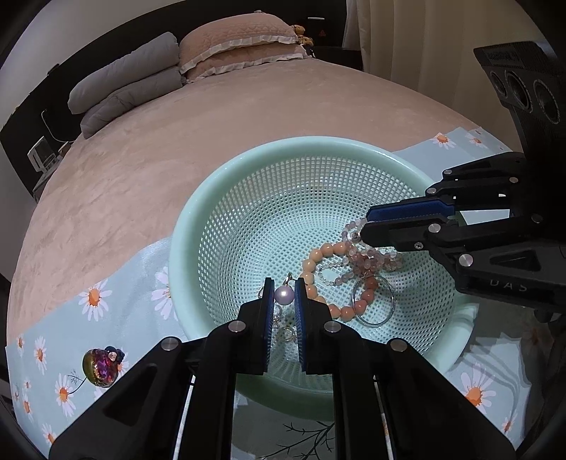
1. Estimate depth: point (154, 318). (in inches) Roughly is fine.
about 6 in
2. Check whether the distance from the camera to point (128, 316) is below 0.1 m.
nope
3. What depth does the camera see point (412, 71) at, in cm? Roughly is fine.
about 87 cm
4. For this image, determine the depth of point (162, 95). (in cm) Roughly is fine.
about 79 cm
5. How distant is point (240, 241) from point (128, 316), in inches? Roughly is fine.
about 5 in
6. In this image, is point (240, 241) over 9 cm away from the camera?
yep
